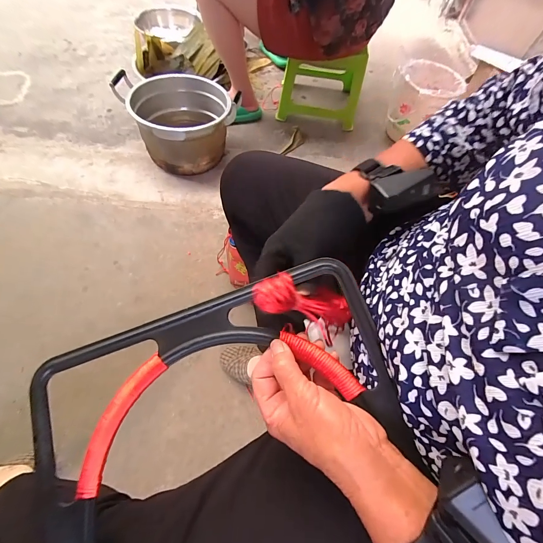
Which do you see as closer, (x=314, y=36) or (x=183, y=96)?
(x=314, y=36)

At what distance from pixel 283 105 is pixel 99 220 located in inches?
32.74

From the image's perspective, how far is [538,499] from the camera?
0.458 ft

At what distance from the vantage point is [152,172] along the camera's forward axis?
3.508ft

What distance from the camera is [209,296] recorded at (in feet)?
2.688

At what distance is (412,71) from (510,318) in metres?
1.232

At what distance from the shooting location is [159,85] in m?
0.993

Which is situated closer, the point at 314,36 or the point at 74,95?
the point at 314,36

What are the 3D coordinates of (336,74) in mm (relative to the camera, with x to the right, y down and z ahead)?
(292, -886, 1338)

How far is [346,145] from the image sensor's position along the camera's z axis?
1.229 meters

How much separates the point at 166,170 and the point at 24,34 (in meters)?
1.229

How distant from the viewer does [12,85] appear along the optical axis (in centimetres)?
126.5

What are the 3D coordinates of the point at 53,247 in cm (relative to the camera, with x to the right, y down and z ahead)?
(-62.9, -7.0, 85.7)

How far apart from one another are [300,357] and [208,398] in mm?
528

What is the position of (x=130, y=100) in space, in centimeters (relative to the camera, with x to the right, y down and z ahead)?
(-44.8, -54.1, 94.1)

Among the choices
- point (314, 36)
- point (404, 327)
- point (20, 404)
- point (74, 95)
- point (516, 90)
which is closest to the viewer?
point (404, 327)

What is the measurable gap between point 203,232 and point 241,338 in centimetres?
71.9

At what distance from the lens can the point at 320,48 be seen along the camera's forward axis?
0.961 metres

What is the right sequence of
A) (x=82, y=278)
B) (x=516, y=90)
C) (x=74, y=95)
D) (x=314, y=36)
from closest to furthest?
(x=516, y=90)
(x=82, y=278)
(x=314, y=36)
(x=74, y=95)

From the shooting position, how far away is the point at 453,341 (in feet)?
0.637

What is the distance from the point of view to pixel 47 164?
1.047 meters

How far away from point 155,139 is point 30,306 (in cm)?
58.9

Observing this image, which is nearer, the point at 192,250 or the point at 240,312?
the point at 240,312
